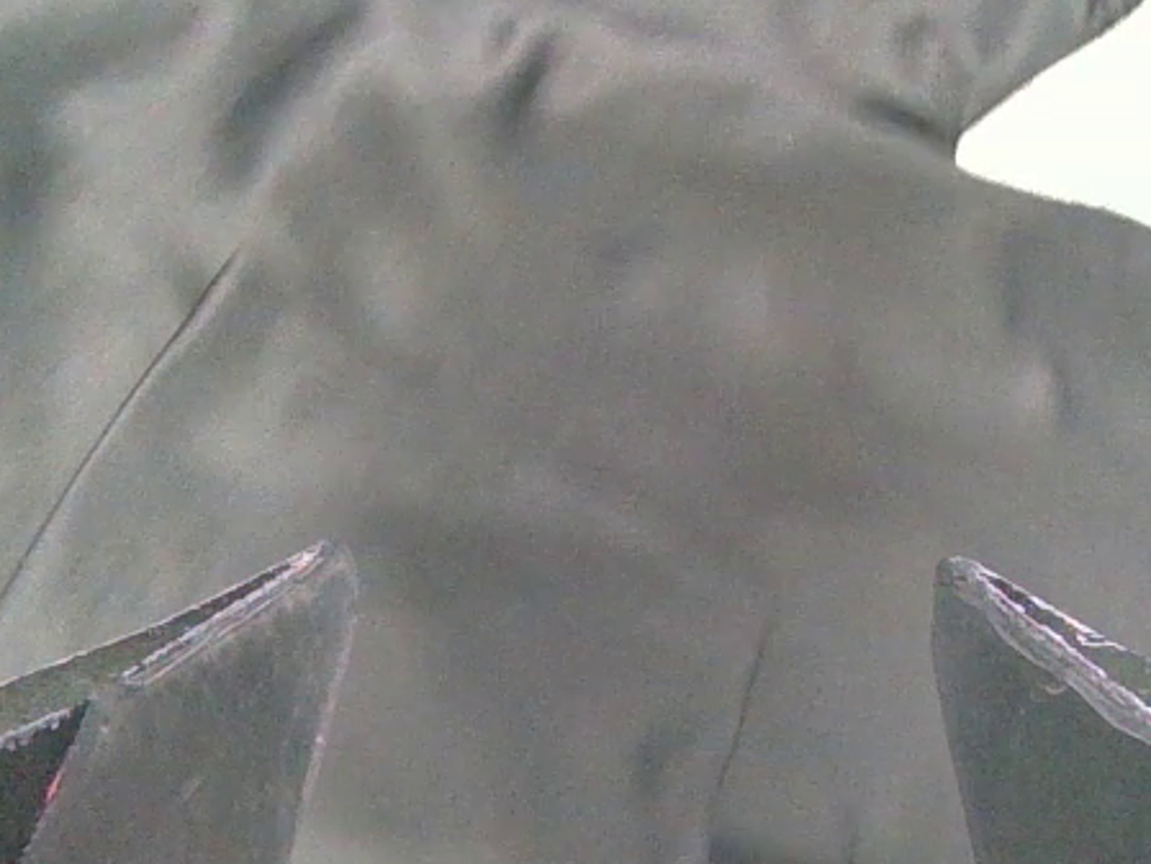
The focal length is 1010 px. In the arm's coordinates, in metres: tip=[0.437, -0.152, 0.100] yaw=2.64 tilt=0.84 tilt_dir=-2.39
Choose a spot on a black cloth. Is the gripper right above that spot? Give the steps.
Black cloth: at (468, 207)
Where the gripper would land: (538, 504)
Gap right in the image ≈ -0.016 m
Gap up in the image ≈ 0.064 m
Image right, in the arm's axes = (cos(yaw), sin(yaw)) = (cos(2.64), sin(2.64)) = (-0.877, 0.481)
Image up, in the arm's axes = (-sin(yaw), cos(yaw)) = (-0.481, -0.877)
Move = gap right × image right + gap up × image up = -0.016 × (-0.877, 0.481) + 0.064 × (-0.481, -0.877) = (-0.017, -0.064) m
Goal = tip + move = (0.437, -0.152) + (-0.017, -0.064) = (0.420, -0.216) m
Length of the move = √((-0.017)² + (-0.064)²) = 0.066 m
Lined up (within 0.02 m)? 0.066 ≥ 0.02, so no
